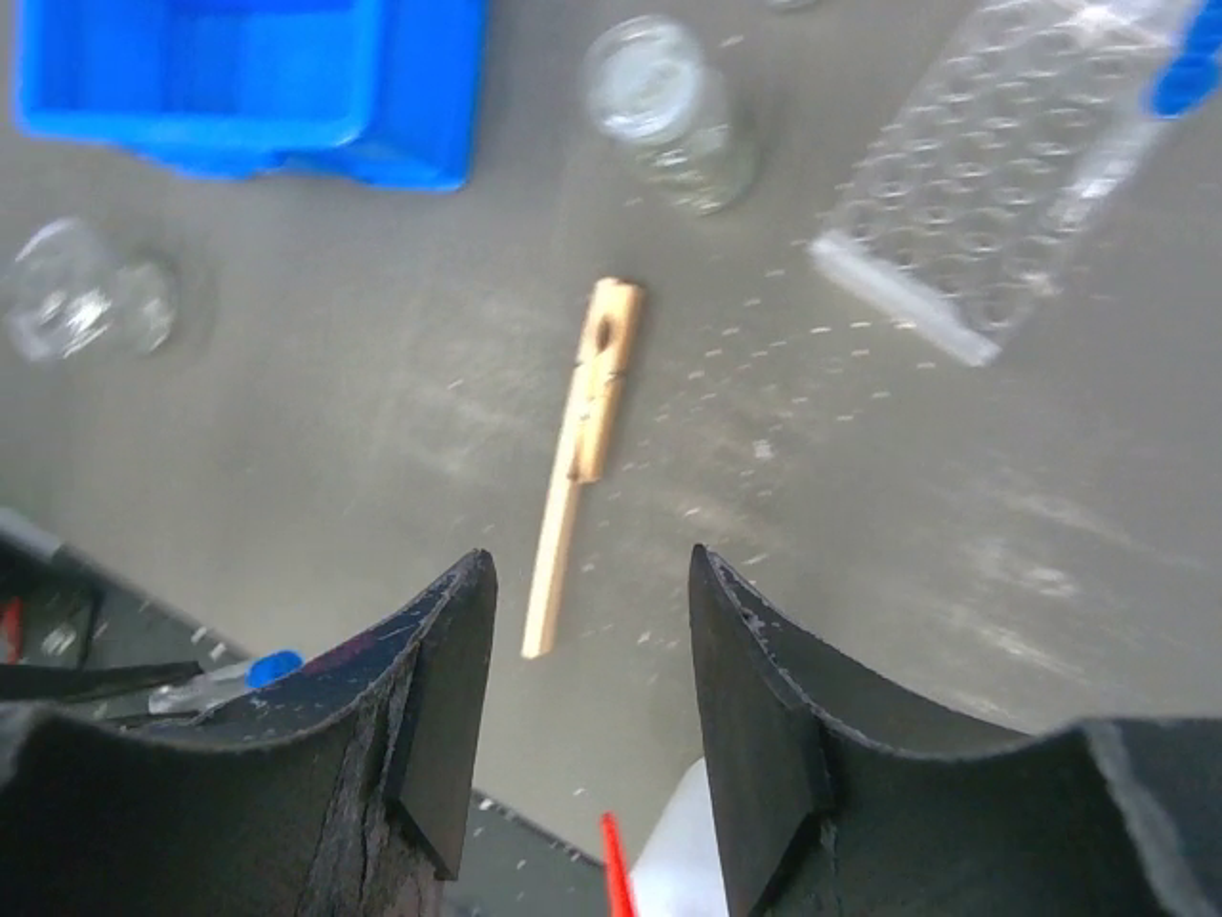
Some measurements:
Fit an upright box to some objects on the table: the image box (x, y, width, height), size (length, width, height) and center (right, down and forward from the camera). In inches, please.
clear glass jar: [584, 15, 174, 199], [1.7, 1.7, 3.5], [1.1, -4.9, 11.2] in

